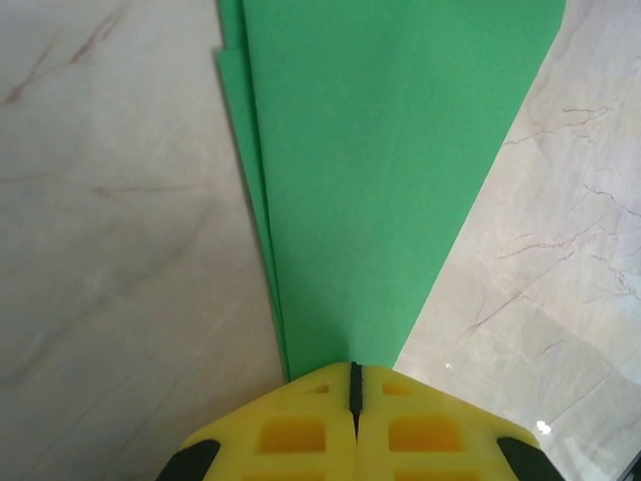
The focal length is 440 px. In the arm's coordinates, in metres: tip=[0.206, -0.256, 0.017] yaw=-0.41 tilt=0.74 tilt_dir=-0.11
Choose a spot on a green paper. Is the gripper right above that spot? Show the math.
Green paper: pixel (382, 70)
Spot straight below the gripper: (344, 384)
Error right in the picture ≈ 0.009 m
Error up in the picture ≈ 0.065 m
Picture right, in the arm's axes = (cos(yaw), sin(yaw)) = (cos(-0.41), sin(-0.41)) = (0.917, -0.399)
Picture up, in the arm's axes = (-sin(yaw), cos(yaw)) = (0.399, 0.917)
Move = error right × picture right + error up × picture up = 0.009 × (0.917, -0.399) + 0.065 × (0.399, 0.917) = (0.034, 0.056) m
New position = tip + move = (0.206, -0.256) + (0.034, 0.056) = (0.240, -0.200) m
Length of the move = √(0.034² + 0.056²) = 0.066 m
Lined up (within 0.02 m)? 0.066 ≥ 0.02, so no
